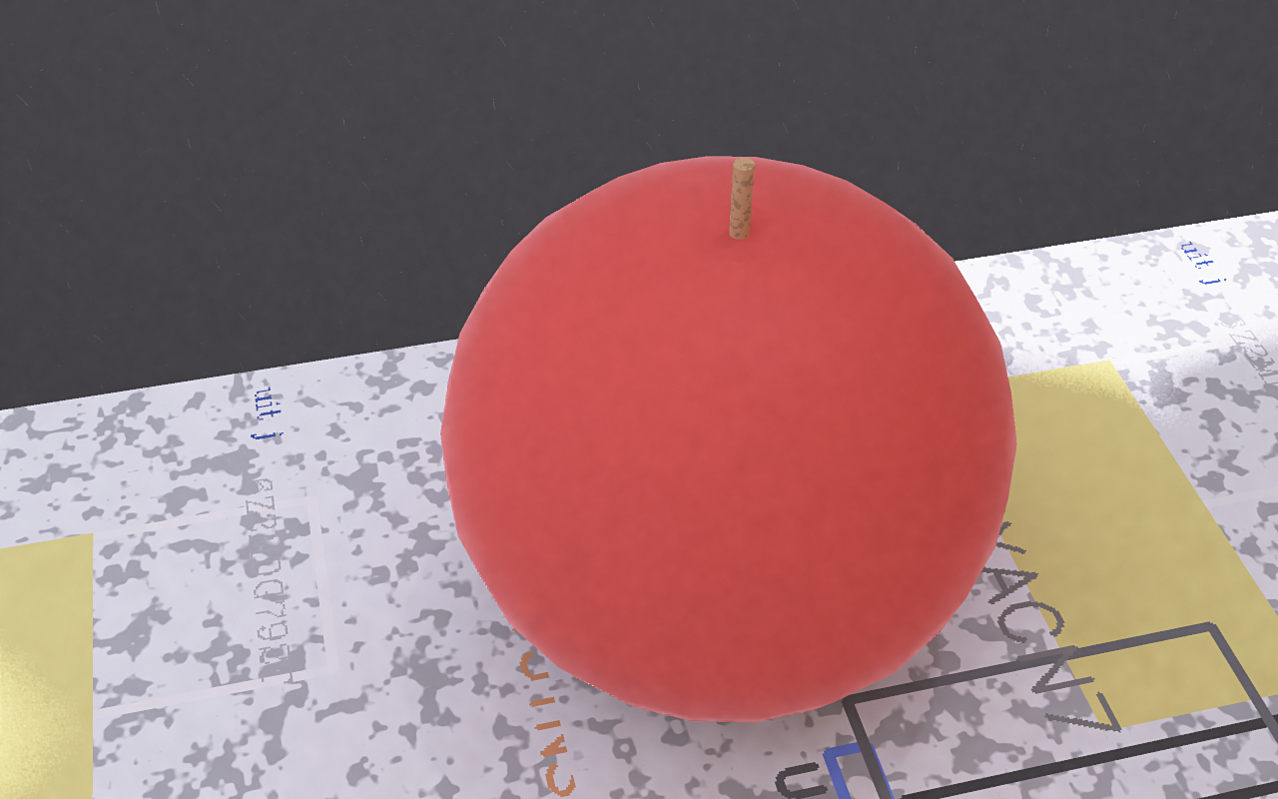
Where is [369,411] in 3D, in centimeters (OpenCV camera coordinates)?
(-4.6, 0.2, 26.8)

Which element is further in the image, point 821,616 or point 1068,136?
point 1068,136

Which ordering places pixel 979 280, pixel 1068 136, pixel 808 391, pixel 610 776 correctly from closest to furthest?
pixel 808 391, pixel 610 776, pixel 979 280, pixel 1068 136

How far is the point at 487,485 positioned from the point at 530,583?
13 mm

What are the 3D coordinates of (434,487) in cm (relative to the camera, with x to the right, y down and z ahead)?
(-3.3, 1.4, 25.6)

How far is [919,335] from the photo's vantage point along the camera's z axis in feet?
0.615

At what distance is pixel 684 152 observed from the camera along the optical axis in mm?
700

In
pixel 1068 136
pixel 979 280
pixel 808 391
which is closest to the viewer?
pixel 808 391

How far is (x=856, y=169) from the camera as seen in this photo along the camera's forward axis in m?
0.730

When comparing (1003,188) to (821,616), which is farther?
(1003,188)

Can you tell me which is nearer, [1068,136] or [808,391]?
[808,391]

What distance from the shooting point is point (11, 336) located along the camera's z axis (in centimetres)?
68.2

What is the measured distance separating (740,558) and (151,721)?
9.6cm

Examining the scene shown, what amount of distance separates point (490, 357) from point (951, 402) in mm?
56

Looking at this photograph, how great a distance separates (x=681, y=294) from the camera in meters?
0.185

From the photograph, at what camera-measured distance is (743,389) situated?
0.587 ft

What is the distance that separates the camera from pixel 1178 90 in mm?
744

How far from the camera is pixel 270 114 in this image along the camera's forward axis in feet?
2.089

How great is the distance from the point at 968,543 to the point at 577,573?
0.158 ft

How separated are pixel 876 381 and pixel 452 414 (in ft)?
0.181

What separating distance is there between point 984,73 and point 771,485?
571mm

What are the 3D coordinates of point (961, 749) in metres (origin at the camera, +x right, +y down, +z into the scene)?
(0.045, 0.049, 0.222)

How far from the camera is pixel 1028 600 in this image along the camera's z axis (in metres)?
0.241
